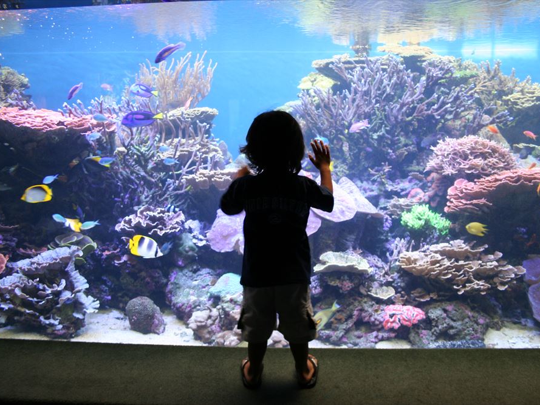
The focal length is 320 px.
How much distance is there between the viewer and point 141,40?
60.5 ft

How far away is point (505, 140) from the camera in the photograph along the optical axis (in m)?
7.53

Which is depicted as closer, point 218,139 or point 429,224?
point 429,224

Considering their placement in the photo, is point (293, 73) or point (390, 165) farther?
point (293, 73)

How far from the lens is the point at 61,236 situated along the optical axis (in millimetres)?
5543

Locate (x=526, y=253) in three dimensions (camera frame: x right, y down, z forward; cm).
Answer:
(419, 83, 504)

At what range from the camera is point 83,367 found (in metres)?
1.90

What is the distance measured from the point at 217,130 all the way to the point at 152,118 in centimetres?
1604

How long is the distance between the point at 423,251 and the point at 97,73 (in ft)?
104

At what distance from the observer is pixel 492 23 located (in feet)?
39.4

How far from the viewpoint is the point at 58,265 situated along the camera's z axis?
4.41 meters

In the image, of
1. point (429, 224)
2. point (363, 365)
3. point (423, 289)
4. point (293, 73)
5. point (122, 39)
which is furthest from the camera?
point (293, 73)

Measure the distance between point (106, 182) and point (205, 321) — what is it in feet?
10.9

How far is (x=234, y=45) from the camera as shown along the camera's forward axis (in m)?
21.3

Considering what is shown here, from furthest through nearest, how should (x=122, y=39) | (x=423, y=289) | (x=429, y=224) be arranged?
(x=122, y=39) > (x=429, y=224) > (x=423, y=289)

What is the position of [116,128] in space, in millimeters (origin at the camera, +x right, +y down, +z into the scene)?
(-3036, -1467, 6340)

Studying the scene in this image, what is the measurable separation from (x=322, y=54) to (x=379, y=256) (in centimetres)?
2045

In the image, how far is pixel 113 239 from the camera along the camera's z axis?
5719mm

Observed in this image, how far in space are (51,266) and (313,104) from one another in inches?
264

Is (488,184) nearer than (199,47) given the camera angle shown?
Yes

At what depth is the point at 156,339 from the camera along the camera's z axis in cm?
462

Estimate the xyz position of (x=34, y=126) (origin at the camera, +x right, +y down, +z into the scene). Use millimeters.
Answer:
(-3820, -1232, 5237)

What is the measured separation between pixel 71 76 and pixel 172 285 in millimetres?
30325
